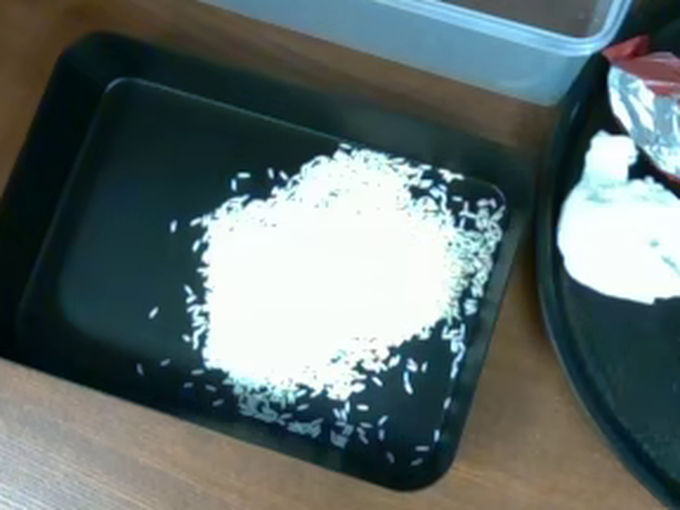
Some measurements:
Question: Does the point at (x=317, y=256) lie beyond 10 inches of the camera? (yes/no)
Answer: Yes.

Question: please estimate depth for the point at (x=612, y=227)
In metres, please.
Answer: 0.396 metres from the camera.

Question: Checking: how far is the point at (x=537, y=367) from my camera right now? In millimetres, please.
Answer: 411 millimetres or so.

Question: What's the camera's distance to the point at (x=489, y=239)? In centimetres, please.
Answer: The point at (x=489, y=239) sits about 42.8 centimetres away.

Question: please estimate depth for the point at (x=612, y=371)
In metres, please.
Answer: Roughly 0.405 metres.

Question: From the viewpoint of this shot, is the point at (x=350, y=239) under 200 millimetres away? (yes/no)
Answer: No.

